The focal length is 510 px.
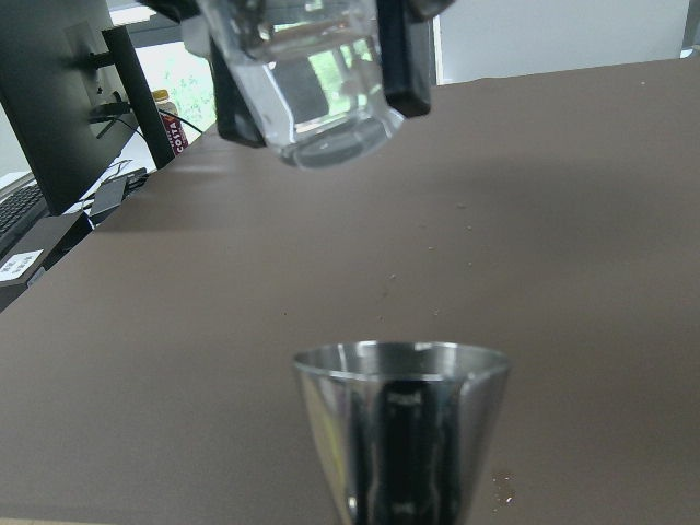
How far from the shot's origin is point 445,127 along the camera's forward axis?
2.871ft

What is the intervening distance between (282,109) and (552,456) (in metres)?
0.298

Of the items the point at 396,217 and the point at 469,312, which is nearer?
the point at 469,312

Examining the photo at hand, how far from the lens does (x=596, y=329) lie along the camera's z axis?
16.20 inches

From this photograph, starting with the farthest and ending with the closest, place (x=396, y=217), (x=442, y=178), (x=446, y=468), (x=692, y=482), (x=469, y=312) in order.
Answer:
(x=442, y=178), (x=396, y=217), (x=469, y=312), (x=692, y=482), (x=446, y=468)

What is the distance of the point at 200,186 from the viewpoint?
31.96 inches

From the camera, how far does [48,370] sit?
476 millimetres

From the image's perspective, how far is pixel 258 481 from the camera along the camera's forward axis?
0.341 metres

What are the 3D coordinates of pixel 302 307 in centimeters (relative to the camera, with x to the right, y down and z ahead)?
(-4.7, 4.2, 49.9)

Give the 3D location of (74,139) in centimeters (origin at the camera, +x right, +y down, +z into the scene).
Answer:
(-42.0, -19.2, 77.4)

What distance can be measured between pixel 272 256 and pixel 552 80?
2.408 ft

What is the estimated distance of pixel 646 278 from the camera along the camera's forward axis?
1.496ft

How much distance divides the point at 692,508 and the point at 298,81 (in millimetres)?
318

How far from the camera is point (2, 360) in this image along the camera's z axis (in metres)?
0.499

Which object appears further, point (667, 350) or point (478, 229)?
point (478, 229)

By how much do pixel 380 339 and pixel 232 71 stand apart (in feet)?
1.116

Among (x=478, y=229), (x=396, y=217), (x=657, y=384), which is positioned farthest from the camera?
(x=396, y=217)

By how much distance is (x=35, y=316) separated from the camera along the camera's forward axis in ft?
1.838

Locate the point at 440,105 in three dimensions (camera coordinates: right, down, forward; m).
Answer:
(0.172, -0.308, 0.980)

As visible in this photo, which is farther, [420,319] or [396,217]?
[396,217]

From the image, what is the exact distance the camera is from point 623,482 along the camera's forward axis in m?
0.301

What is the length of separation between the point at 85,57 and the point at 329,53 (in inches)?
36.01

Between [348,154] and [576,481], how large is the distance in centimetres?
27.8
